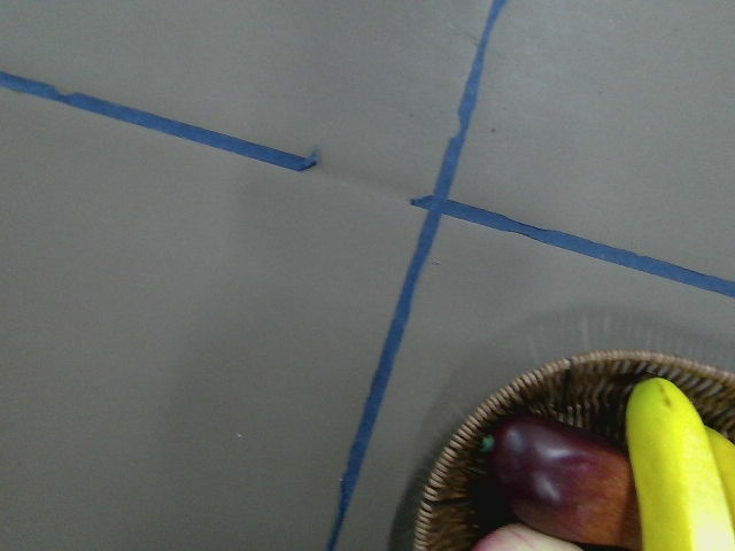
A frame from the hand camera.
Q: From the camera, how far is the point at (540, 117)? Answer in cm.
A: 34.8 cm.
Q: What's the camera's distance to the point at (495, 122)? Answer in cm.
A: 34.9 cm.
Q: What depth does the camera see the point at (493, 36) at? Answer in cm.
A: 35.1 cm.
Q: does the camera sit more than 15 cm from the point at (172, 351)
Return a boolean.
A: True
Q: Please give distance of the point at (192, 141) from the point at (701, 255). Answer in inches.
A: 13.4 in.
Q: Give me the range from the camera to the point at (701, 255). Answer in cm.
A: 34.2 cm.
